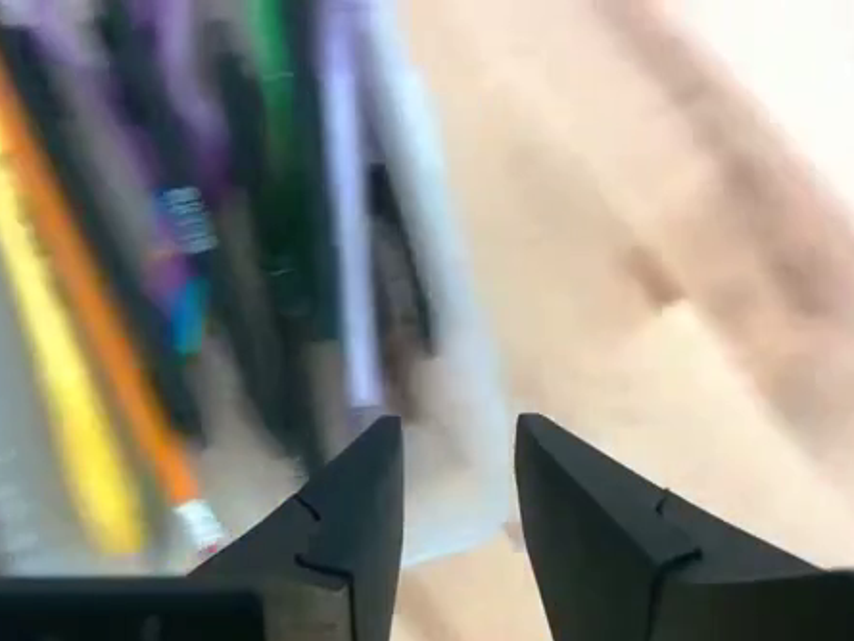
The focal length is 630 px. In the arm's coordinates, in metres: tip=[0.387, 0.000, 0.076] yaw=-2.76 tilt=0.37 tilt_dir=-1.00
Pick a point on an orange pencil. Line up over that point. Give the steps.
Orange pencil: at (93, 309)
Where the gripper would land: (467, 405)
Gap right in the picture ≈ -0.111 m
Gap up in the picture ≈ 0.029 m
Picture right, in the arm's axes = (cos(yaw), sin(yaw)) = (cos(-2.76), sin(-2.76)) = (-0.928, -0.372)
Picture up, in the arm's axes = (-sin(yaw), cos(yaw)) = (0.372, -0.928)
Move = gap right × picture right + gap up × picture up = -0.111 × (-0.928, -0.372) + 0.029 × (0.372, -0.928) = (0.114, 0.014) m
New position = tip + move = (0.387, 0.000) + (0.114, 0.014) = (0.501, 0.014) m
Length of the move = √(0.114² + 0.014²) = 0.115 m
Lined up already (within 0.02 m)? 0.115 ≥ 0.02, so no
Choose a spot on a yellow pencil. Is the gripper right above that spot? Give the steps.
Yellow pencil: at (43, 346)
Where the gripper would land: (467, 405)
Gap right in the picture ≈ -0.125 m
Gap up in the picture ≈ 0.018 m
Picture right, in the arm's axes = (cos(yaw), sin(yaw)) = (cos(-2.76), sin(-2.76)) = (-0.928, -0.372)
Picture up, in the arm's axes = (-sin(yaw), cos(yaw)) = (0.372, -0.928)
Move = gap right × picture right + gap up × picture up = -0.125 × (-0.928, -0.372) + 0.018 × (0.372, -0.928) = (0.123, 0.030) m
New position = tip + move = (0.387, 0.000) + (0.123, 0.030) = (0.510, 0.030) m
Length of the move = √(0.123² + 0.030²) = 0.127 m
Lined up (within 0.02 m)? 0.127 ≥ 0.02, so no
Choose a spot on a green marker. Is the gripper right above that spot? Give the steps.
Green marker: at (281, 96)
Where the gripper would land: (467, 405)
Gap right in the picture ≈ -0.053 m
Gap up in the picture ≈ 0.089 m
Picture right, in the arm's axes = (cos(yaw), sin(yaw)) = (cos(-2.76), sin(-2.76)) = (-0.928, -0.372)
Picture up, in the arm's axes = (-sin(yaw), cos(yaw)) = (0.372, -0.928)
Move = gap right × picture right + gap up × picture up = -0.053 × (-0.928, -0.372) + 0.089 × (0.372, -0.928) = (0.082, -0.063) m
New position = tip + move = (0.387, 0.000) + (0.082, -0.063) = (0.469, -0.063) m
Length of the move = √(0.082² + (-0.063)²) = 0.103 m
Lined up (within 0.02 m)? 0.103 ≥ 0.02, so no
